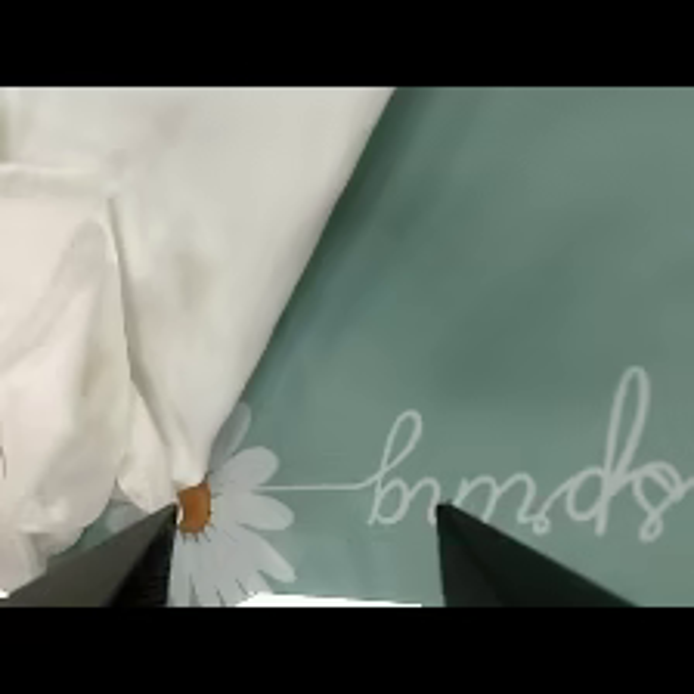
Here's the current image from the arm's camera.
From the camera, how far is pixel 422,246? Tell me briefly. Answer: Approximately 20.5 cm.
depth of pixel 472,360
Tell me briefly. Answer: The camera is 20.6 cm from pixel 472,360.
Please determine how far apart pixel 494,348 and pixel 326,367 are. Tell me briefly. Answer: They're about 5.9 cm apart.
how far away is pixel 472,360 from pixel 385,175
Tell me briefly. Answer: 5.9 cm or so.
